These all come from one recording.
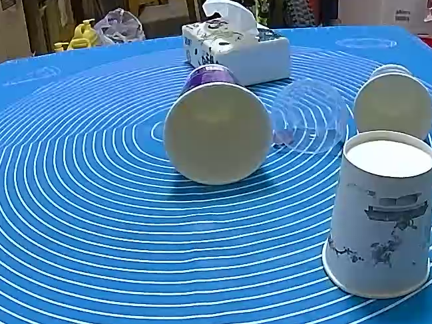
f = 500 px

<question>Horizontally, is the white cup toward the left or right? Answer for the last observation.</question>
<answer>right</answer>
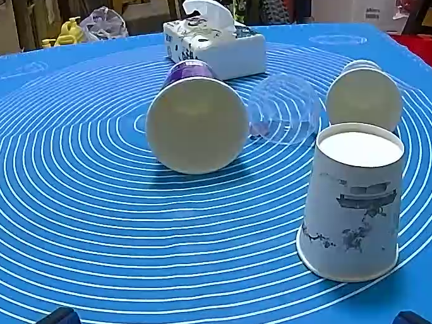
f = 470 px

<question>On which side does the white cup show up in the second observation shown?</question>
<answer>right</answer>
